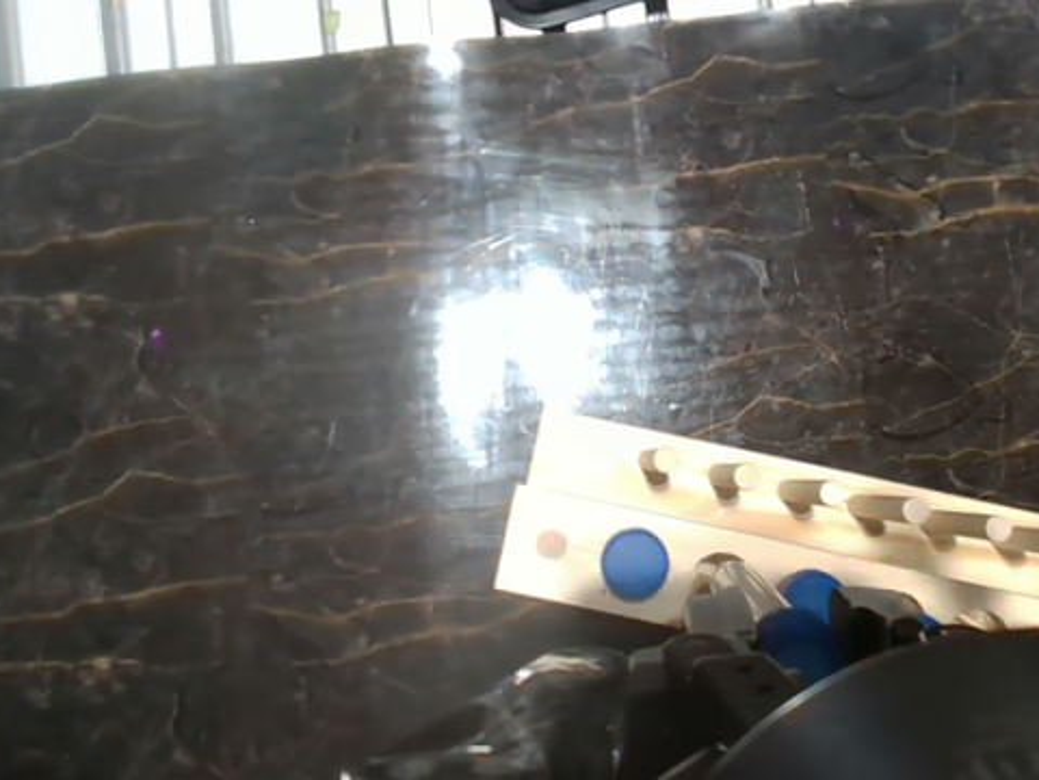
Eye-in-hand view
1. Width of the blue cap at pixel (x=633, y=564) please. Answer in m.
0.020 metres
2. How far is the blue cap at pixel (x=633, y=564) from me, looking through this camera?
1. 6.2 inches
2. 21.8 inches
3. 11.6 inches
3
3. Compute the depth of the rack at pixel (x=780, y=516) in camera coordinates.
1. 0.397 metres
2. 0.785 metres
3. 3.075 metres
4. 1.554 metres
1
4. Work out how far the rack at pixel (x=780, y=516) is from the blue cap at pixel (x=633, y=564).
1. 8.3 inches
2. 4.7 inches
2
